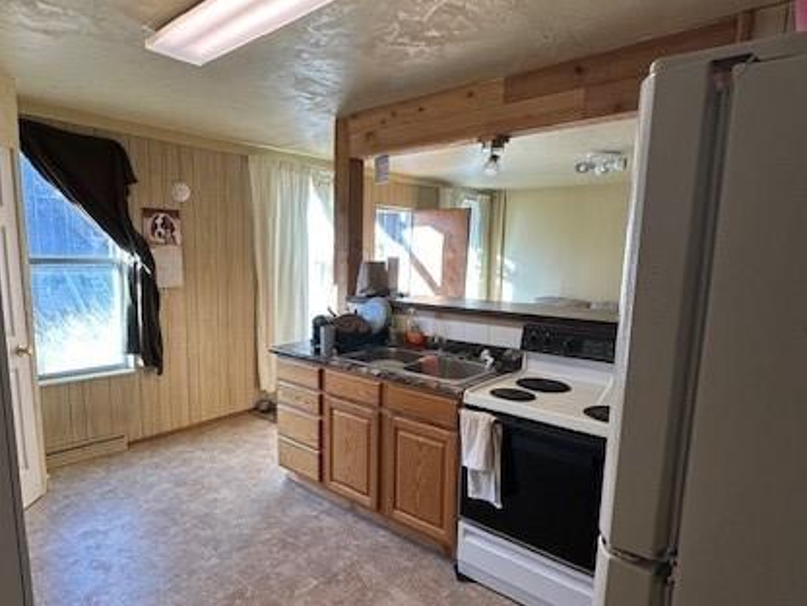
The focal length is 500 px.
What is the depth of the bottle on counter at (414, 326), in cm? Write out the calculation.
Edges: (408, 310), (419, 348)
Physical span ≈ 24.8 cm
Span in pixels = √((419 − 408)² + (348 − 310)²) = 40 px
Distance from the camera = focal length × physical span ÷ span in pixels = 500 × 24.8 ÷ 40 = 310.0 cm
